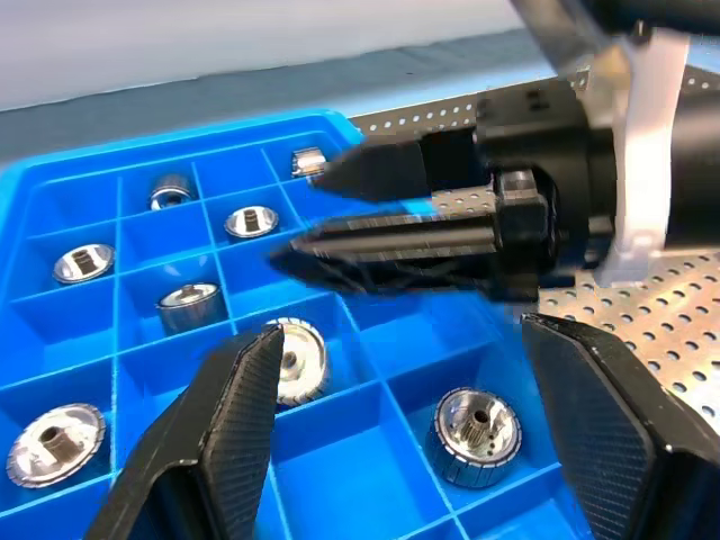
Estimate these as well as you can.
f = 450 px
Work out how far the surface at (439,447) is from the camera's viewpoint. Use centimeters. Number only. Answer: 19.0
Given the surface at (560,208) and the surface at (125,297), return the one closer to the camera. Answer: surface at (560,208)
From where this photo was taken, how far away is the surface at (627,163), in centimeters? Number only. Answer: 10.7
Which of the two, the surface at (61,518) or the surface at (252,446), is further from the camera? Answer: surface at (61,518)
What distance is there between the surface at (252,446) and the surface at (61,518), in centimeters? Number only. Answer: 13.4
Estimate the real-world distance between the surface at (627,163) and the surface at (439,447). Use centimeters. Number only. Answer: 13.5
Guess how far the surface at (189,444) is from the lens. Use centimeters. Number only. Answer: 6.3
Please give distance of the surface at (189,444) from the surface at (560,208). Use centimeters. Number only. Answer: 10.2
